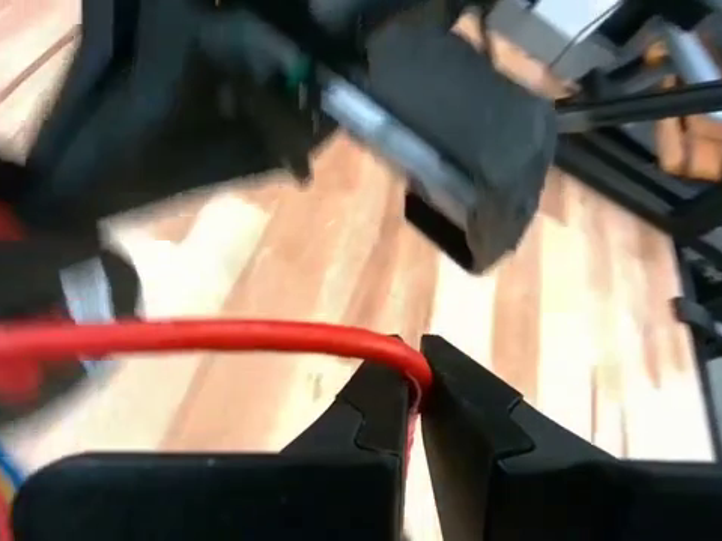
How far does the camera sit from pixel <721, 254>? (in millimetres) 554 millimetres
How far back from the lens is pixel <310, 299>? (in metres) 0.305 metres
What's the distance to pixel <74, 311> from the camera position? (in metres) 0.109 metres
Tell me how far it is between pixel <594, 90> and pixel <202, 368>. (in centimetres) 54.8 centimetres
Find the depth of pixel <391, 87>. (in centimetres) 8.2 centimetres
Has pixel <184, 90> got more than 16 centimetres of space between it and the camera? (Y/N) N
